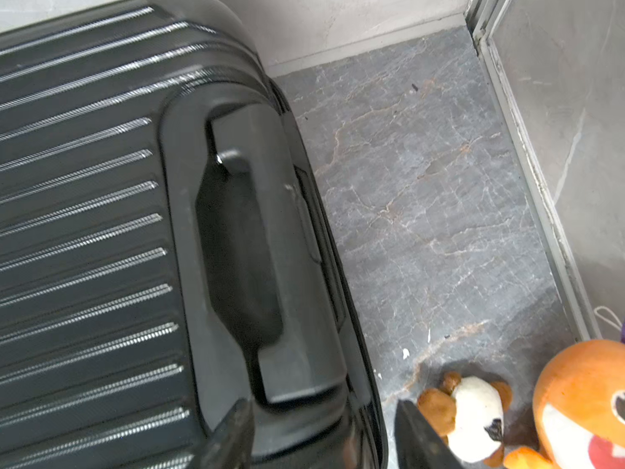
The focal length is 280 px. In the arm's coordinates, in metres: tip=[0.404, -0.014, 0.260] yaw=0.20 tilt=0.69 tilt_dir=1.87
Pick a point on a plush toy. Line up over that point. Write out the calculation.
Plush toy: pixel (618, 426)
Spot straight below the gripper: (338, 385)
Gap right in the picture ≈ 0.215 m
Gap up in the picture ≈ -0.047 m
Picture right, in the arm's axes = (cos(yaw), sin(yaw)) = (cos(0.20), sin(0.20)) = (0.980, 0.199)
Picture up, in the arm's axes = (-sin(yaw), cos(yaw)) = (-0.199, 0.980)
Move = gap right × picture right + gap up × picture up = 0.215 × (0.980, 0.199) + (-0.047) × (-0.199, 0.980) = (0.220, -0.003) m
New position = tip + move = (0.404, -0.014) + (0.220, -0.003) = (0.624, -0.017) m
Length of the move = √(0.220² + (-0.003)²) = 0.220 m
Lined up already (within 0.02 m)? 0.220 ≥ 0.02, so no
